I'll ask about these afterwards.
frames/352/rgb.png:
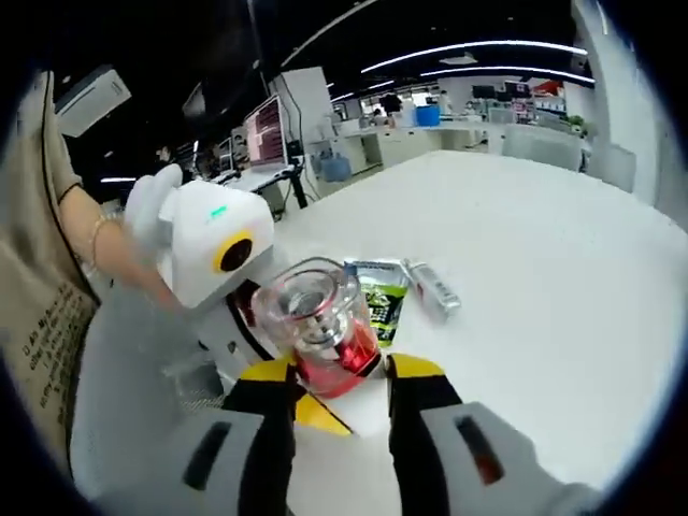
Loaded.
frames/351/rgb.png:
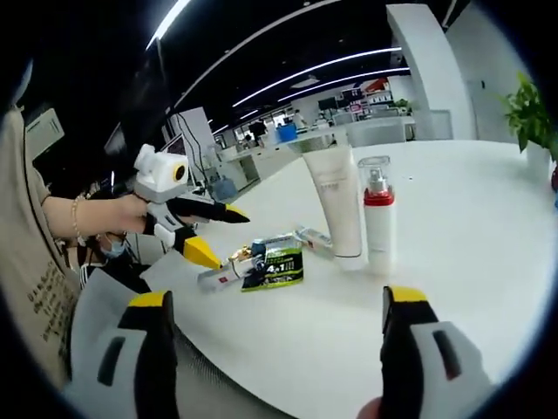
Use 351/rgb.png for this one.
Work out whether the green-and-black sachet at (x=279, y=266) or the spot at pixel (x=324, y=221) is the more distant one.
the spot at pixel (x=324, y=221)
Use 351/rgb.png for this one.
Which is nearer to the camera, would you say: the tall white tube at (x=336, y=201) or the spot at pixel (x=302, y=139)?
the tall white tube at (x=336, y=201)
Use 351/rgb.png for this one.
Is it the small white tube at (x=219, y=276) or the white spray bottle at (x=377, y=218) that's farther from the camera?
the small white tube
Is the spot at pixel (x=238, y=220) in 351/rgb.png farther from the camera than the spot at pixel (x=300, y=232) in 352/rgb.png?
no
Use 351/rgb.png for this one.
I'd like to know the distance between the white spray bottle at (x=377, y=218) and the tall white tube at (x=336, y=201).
roughly 2.2 inches
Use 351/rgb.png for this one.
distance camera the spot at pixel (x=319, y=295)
roughly 9.6 inches
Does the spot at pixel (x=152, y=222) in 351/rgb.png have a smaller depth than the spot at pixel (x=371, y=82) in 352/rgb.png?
yes
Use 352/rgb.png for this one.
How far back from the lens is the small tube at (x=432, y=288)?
roughly 9.7 inches
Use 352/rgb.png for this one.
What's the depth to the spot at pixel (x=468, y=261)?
roughly 11.9 inches
